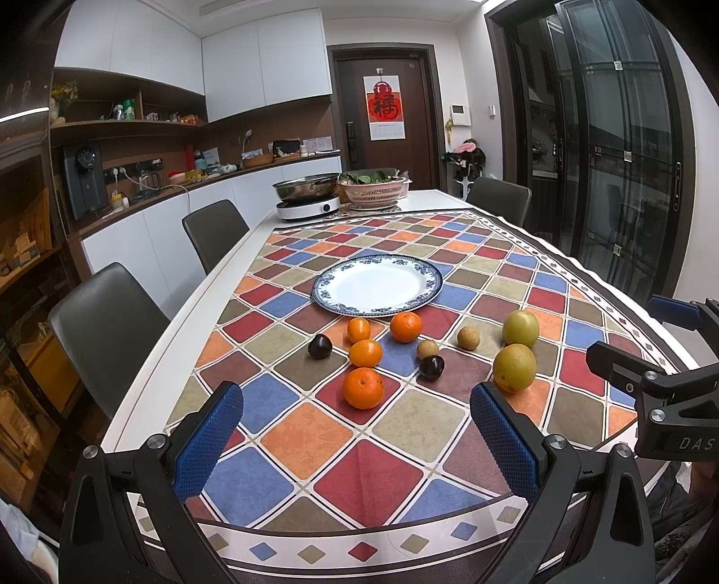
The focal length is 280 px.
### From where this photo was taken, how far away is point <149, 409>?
264 millimeters

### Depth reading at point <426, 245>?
611 millimeters

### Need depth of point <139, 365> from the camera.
607 millimeters

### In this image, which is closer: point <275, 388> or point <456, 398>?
Point <456, 398>

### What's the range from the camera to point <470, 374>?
276 millimeters

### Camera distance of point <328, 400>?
272 millimeters

